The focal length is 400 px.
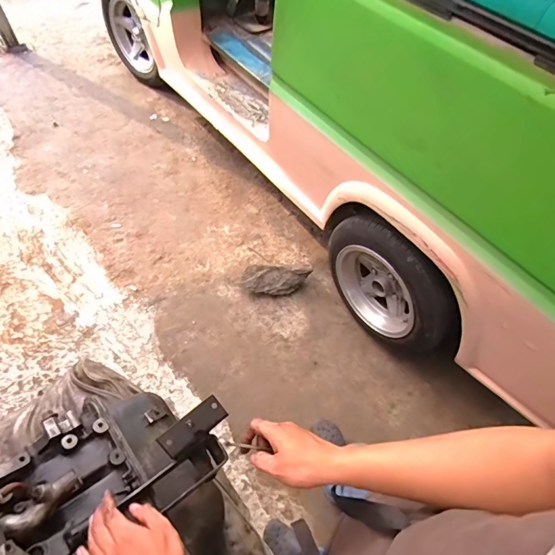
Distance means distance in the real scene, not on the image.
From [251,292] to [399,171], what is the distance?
0.747 metres

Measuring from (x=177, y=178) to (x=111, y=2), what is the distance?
97.7 centimetres

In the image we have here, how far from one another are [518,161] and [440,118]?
196 mm

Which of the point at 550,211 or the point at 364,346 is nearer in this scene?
the point at 550,211

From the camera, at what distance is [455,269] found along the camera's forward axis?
3.310 ft

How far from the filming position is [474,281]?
98.3cm

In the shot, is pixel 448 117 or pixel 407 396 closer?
pixel 448 117

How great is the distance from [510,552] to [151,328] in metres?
1.376

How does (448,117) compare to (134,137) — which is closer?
(448,117)

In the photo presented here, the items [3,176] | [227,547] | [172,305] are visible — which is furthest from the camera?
[3,176]

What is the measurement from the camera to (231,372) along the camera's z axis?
55.94 inches

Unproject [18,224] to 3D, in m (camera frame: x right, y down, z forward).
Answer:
(-1.106, -0.228, 1.687)

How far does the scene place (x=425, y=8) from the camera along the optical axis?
0.797 meters

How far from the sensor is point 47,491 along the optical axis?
555 mm

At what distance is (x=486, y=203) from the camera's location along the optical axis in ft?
2.890

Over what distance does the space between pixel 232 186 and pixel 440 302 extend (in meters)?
1.089

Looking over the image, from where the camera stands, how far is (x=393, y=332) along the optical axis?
1.337 metres

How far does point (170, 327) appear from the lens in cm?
150.4

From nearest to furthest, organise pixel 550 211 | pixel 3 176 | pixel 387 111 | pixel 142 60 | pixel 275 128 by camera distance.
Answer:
1. pixel 550 211
2. pixel 387 111
3. pixel 275 128
4. pixel 3 176
5. pixel 142 60

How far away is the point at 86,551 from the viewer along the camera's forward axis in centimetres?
50.8

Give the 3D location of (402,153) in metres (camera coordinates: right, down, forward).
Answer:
(0.316, -0.313, 1.002)

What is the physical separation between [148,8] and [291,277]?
1337 millimetres

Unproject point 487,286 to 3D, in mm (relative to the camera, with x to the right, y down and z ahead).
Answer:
(509, 21, 958)
